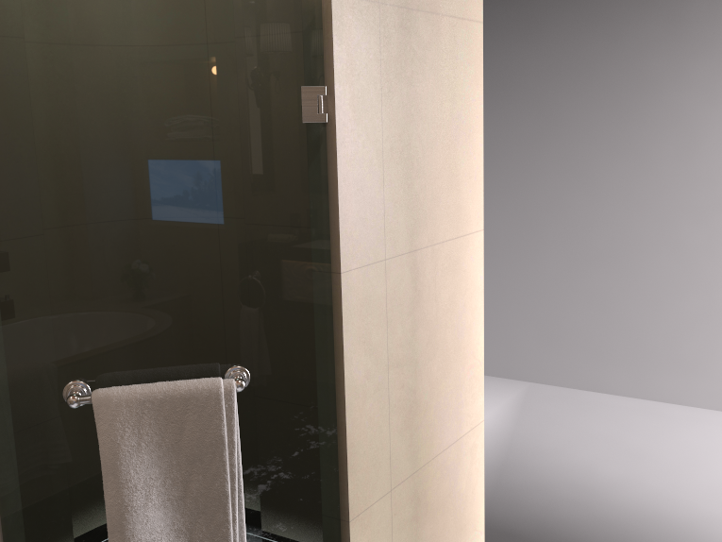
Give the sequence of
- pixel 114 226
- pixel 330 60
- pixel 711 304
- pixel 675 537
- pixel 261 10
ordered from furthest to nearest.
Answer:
1. pixel 261 10
2. pixel 114 226
3. pixel 711 304
4. pixel 675 537
5. pixel 330 60

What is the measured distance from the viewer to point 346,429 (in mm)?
2054

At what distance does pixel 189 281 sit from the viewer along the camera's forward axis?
5152 millimetres

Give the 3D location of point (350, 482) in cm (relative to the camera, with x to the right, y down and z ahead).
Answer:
(-3, 52, 209)

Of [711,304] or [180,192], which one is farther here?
[180,192]

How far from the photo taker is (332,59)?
6.21ft

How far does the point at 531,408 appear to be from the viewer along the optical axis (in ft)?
14.3

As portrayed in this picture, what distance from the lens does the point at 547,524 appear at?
314 cm

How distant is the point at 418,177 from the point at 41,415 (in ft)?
9.99

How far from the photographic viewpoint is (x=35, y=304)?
4.57 m

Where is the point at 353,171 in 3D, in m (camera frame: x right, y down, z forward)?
(-0.02, -0.24, 1.99)

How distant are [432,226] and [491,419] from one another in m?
2.13

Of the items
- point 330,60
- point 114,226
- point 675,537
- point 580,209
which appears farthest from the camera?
point 114,226

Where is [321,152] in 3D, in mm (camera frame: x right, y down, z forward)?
(-235, -706, 4996)

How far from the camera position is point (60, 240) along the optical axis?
15.7ft

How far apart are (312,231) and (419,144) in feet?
8.92

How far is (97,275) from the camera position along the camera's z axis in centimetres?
489

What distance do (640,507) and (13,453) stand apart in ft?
9.23

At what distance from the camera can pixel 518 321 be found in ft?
15.6

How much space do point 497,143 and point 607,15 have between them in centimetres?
88

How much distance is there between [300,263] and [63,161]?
150cm

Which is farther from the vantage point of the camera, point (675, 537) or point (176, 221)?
point (176, 221)

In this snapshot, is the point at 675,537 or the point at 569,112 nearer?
the point at 675,537
